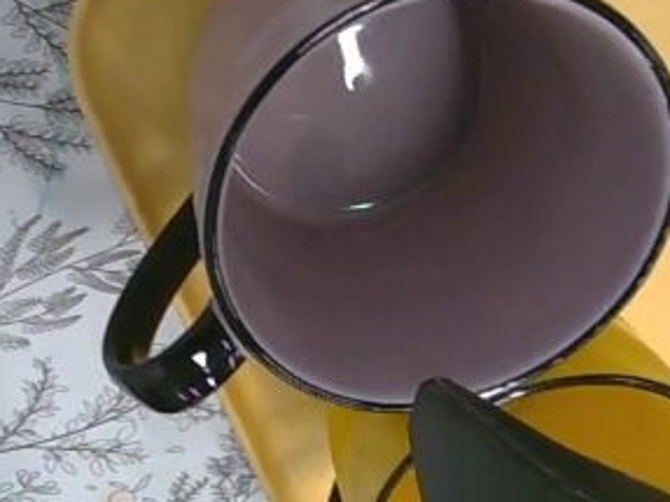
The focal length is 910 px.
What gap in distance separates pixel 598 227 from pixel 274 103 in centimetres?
8.8

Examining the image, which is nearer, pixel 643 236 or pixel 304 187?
pixel 643 236

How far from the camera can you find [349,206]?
0.25 m

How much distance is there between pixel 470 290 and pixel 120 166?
0.305 ft

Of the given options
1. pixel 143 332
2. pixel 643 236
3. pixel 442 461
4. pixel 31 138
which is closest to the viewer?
pixel 442 461

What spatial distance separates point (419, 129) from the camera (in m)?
0.25

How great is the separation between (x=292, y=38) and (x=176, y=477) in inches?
7.64

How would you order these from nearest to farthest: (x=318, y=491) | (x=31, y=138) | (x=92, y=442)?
(x=31, y=138) → (x=92, y=442) → (x=318, y=491)

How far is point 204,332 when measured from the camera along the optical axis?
184 mm

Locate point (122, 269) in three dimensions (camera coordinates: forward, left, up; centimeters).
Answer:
(26.2, 6.3, -0.5)

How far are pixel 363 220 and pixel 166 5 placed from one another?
0.254 ft

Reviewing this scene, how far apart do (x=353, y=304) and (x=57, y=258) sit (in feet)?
0.31

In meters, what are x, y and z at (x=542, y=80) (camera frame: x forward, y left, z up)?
(0.209, -0.045, 0.037)

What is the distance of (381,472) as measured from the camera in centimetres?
20.7

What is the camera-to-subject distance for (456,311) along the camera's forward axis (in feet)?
0.69

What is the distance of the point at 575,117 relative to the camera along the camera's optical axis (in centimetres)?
19.9

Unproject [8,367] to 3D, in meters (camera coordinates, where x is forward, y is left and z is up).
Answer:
(0.269, 0.101, -0.036)

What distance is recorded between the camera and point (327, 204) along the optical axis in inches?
9.91

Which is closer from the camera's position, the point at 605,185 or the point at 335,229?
the point at 605,185

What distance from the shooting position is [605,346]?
21.1 cm

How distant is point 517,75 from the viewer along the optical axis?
222 millimetres

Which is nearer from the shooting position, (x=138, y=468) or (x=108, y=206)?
(x=108, y=206)

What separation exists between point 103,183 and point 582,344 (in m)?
0.13
